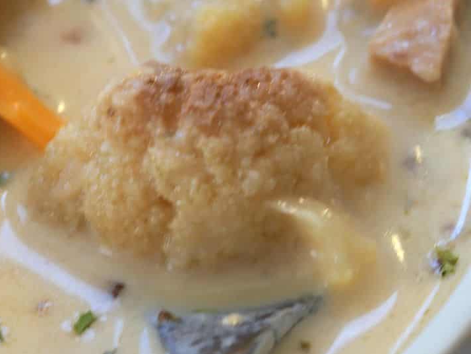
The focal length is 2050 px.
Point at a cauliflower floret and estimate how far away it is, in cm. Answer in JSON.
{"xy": [206, 163], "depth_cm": 20.9}
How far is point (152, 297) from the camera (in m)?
0.211
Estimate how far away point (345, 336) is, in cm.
20.8
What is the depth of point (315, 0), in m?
0.240
